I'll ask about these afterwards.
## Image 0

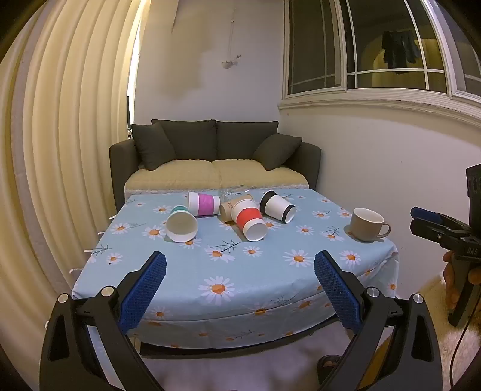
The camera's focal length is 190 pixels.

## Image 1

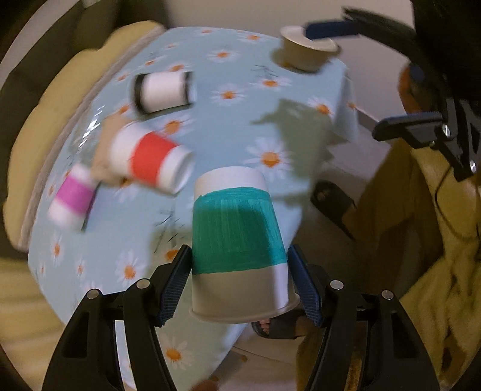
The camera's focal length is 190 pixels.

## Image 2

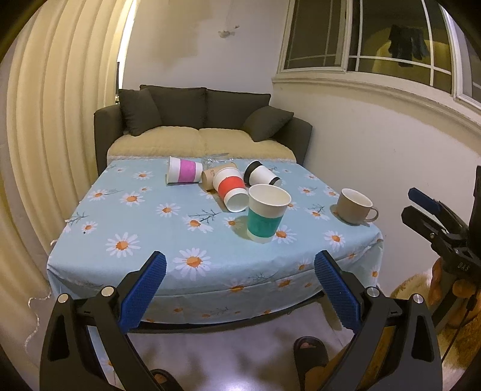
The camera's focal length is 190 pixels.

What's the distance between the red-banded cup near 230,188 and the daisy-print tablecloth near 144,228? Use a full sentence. Taking depth into account, the red-banded cup near 230,188 and the daisy-print tablecloth near 144,228 are 19.6 centimetres apart.
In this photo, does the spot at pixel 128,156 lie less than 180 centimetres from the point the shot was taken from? yep
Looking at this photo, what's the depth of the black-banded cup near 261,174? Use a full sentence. The black-banded cup near 261,174 has a depth from the camera of 49.4 centimetres.
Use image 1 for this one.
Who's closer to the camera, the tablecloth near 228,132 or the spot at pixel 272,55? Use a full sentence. Depth-wise, of the tablecloth near 228,132 and the spot at pixel 272,55, the nearer is the tablecloth near 228,132.
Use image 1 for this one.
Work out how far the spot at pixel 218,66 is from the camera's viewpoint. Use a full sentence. By my estimate, the spot at pixel 218,66 is 28.5 centimetres from the camera.
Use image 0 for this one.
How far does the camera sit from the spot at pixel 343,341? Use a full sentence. Seen from the camera, the spot at pixel 343,341 lies at a depth of 48.7 centimetres.
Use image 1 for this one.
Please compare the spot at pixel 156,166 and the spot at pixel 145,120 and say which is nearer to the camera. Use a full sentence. Looking at the spot at pixel 156,166 and the spot at pixel 145,120, the camera sits closer to the spot at pixel 156,166.
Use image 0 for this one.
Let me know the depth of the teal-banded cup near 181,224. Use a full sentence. The camera sees the teal-banded cup near 181,224 at a depth of 39.5 centimetres.
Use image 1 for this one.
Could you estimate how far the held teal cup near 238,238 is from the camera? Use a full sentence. The held teal cup near 238,238 has a depth from the camera of 9.5 centimetres.
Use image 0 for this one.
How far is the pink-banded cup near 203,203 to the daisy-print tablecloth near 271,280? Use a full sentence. The vector from the pink-banded cup near 203,203 to the daisy-print tablecloth near 271,280 has a length of 28.1 centimetres.
